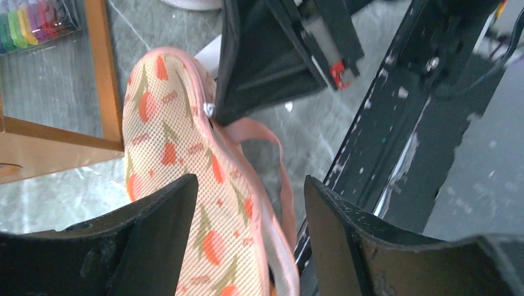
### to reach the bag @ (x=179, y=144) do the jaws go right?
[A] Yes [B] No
[B] No

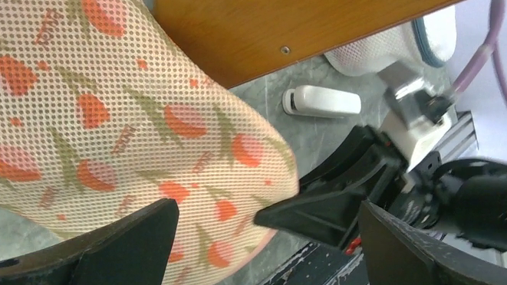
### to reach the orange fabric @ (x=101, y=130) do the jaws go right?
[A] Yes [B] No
[B] No

